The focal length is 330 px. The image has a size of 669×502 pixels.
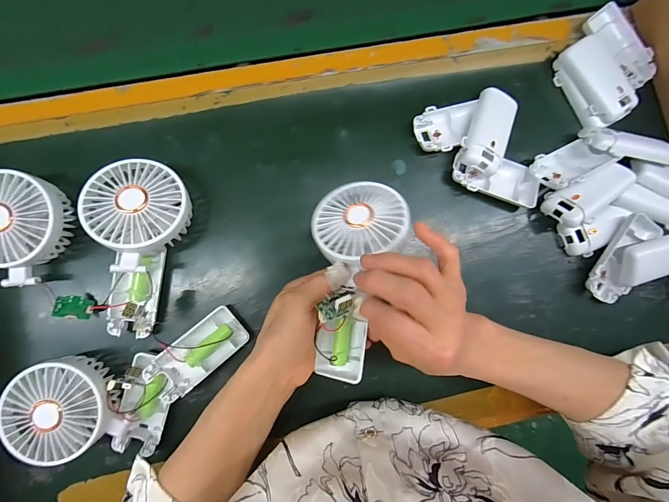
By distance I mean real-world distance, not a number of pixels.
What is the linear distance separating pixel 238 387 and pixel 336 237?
144 millimetres

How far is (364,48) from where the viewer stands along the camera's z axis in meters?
0.360

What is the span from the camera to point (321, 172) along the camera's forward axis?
0.353 meters

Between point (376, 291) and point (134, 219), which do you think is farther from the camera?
point (134, 219)

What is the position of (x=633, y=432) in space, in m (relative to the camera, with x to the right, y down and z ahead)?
(0.231, 0.140, 0.251)

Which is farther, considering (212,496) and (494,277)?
(494,277)

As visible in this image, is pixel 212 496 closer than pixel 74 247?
Yes

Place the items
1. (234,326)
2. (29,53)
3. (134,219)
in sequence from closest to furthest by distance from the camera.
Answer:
(134,219)
(234,326)
(29,53)

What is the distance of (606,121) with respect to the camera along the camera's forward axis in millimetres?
363

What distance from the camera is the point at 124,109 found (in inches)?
13.66

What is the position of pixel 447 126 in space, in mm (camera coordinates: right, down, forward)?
(123, -135, 354)

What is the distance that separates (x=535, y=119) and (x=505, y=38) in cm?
9.7

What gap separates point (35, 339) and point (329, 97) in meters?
0.406

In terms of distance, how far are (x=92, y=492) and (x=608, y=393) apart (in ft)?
1.575

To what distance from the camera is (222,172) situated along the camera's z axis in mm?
346

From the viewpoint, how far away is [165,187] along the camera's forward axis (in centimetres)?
30.2

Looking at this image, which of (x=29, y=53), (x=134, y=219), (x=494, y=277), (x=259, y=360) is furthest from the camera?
(x=29, y=53)

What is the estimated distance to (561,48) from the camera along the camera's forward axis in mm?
371

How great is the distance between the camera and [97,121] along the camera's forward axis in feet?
1.129

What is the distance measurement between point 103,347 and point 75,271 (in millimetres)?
88

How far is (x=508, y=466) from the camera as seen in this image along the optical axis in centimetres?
25.4

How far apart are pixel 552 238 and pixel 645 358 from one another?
139 millimetres

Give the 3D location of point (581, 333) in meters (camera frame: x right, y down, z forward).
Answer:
(0.272, 0.091, 0.360)
